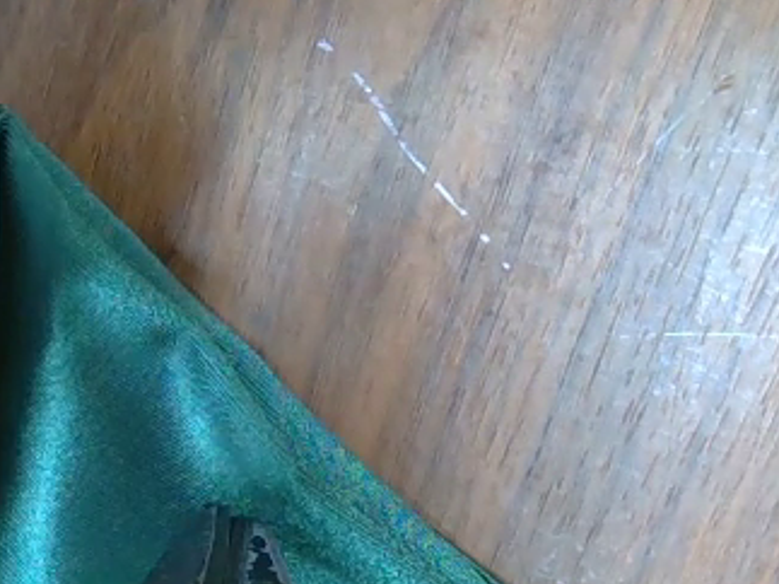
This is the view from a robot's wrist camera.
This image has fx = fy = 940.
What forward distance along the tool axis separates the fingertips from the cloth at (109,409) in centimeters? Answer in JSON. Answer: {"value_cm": 1.3}
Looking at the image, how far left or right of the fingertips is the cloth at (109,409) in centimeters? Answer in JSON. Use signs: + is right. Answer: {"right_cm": -1.9}
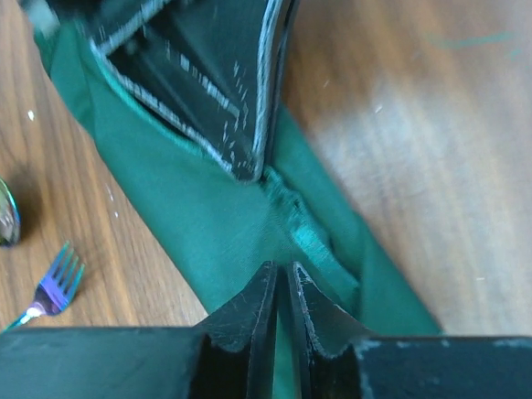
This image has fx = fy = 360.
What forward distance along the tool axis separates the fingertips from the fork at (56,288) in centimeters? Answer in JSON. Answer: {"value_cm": 2.4}
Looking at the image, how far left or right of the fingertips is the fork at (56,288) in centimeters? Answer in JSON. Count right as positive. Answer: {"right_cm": -13.4}
